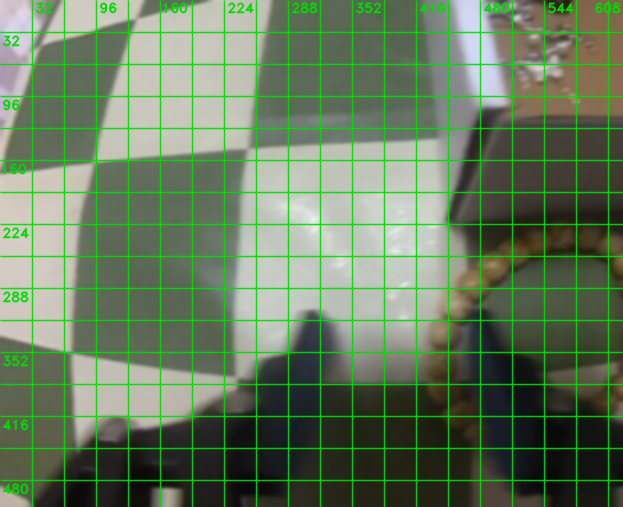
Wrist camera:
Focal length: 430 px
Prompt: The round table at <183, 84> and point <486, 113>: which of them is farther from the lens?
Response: Of the round table at <183, 84> and point <486, 113>, the more distant from the viewpoint is the round table at <183, 84>.

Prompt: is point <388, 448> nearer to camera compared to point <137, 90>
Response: yes

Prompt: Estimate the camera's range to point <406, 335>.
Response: Relative to the camera, point <406, 335> sits at a depth of 129 millimeters.

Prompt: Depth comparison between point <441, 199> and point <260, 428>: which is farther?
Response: Checking point <441, 199> against point <260, 428>, the farther from the camera turns out to be point <441, 199>.

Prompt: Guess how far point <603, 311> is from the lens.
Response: Measured from the camera, point <603, 311> is 115 millimeters away.

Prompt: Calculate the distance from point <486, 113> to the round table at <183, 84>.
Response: Point <486, 113> and the round table at <183, 84> are 140 millimeters apart.

